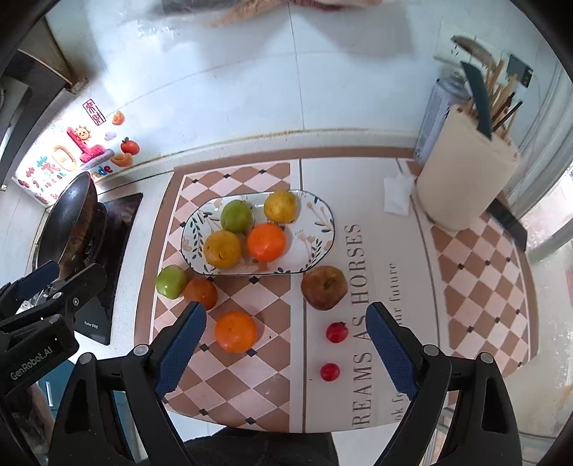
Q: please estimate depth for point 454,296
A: 0.300 m
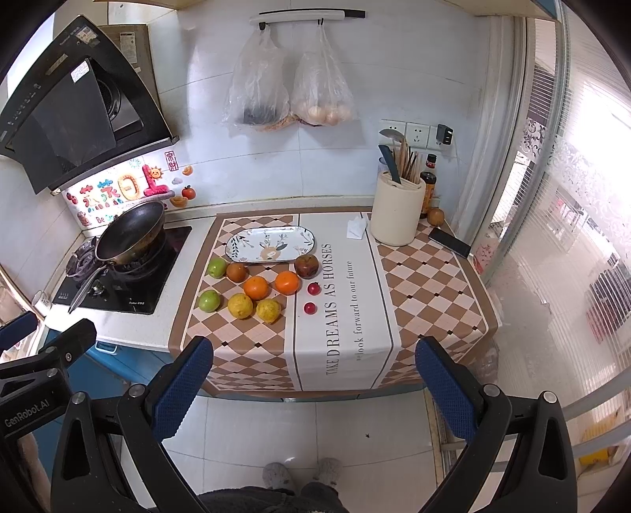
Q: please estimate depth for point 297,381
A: 0.639 m
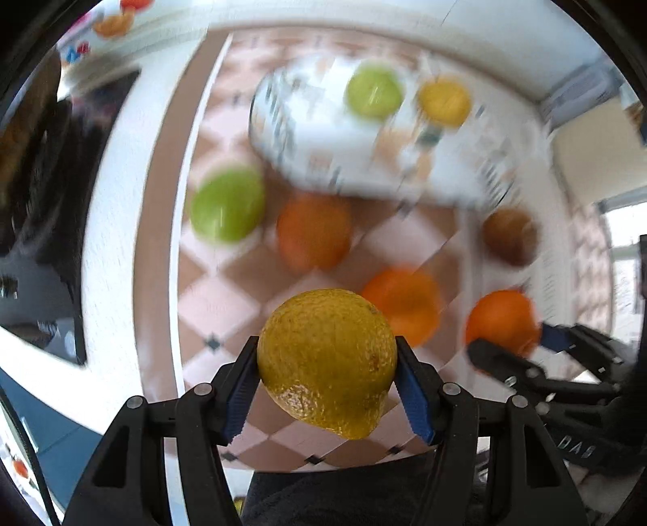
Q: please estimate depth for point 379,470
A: 0.199 m
